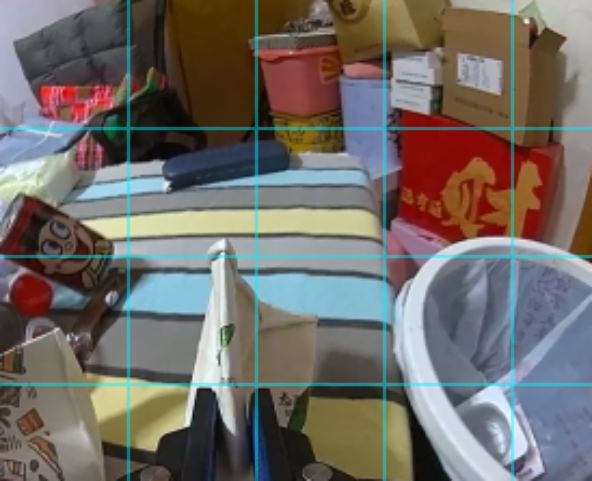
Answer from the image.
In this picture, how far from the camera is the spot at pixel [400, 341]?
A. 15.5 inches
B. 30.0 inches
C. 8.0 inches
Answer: C.
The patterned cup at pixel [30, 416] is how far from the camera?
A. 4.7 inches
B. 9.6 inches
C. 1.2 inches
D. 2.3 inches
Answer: A.
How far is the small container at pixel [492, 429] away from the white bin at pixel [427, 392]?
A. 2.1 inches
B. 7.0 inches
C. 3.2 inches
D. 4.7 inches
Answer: D.
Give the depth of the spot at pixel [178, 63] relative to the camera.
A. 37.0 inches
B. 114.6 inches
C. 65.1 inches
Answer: A.
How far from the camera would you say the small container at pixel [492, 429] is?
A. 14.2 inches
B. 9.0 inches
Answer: B.
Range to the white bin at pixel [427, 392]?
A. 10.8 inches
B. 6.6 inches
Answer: B.
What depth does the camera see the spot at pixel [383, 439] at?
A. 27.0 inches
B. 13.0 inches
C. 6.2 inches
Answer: C.
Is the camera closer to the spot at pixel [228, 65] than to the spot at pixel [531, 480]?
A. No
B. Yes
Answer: A.
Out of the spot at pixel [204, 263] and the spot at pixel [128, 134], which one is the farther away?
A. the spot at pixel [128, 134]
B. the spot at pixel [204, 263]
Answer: A.
